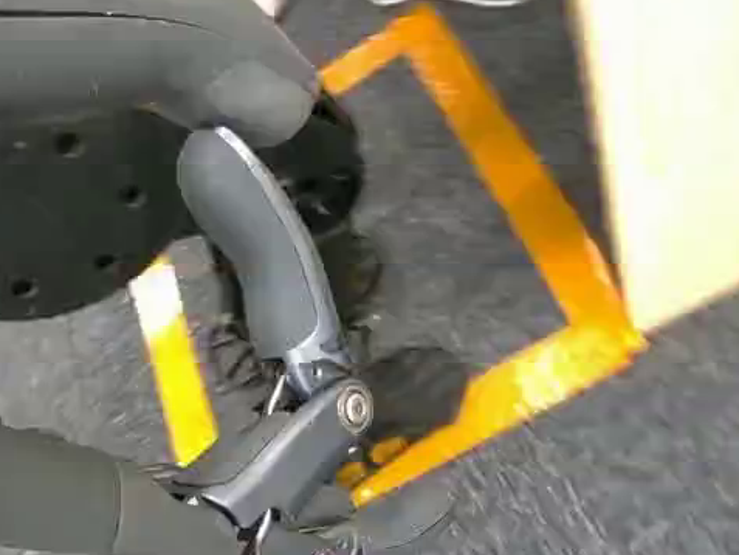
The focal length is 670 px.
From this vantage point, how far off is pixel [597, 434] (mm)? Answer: Depth: 660 millimetres.
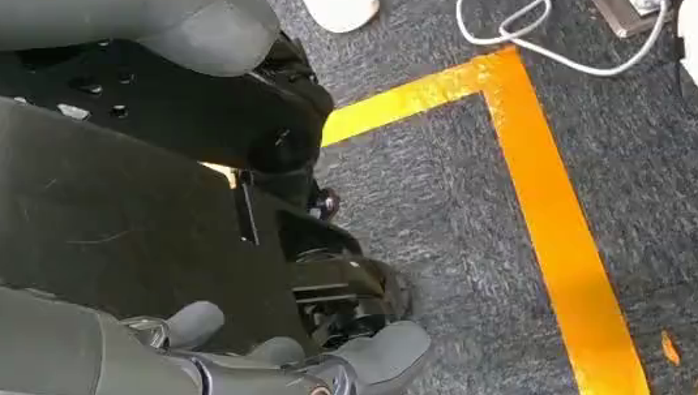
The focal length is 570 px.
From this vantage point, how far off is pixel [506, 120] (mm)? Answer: Depth: 808 millimetres.
